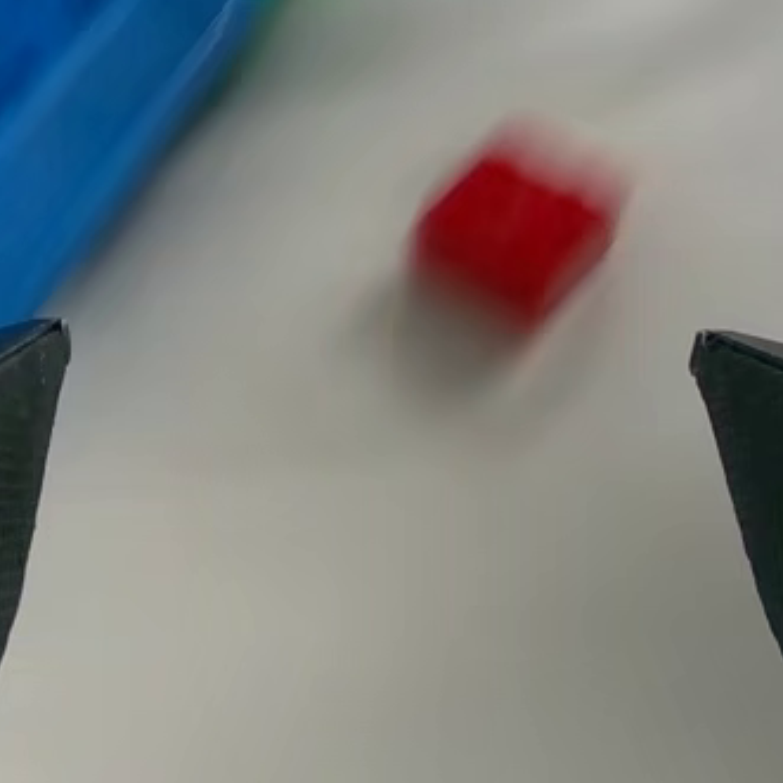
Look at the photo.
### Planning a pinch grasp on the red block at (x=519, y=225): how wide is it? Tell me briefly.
About 0.035 m, judging by the image.

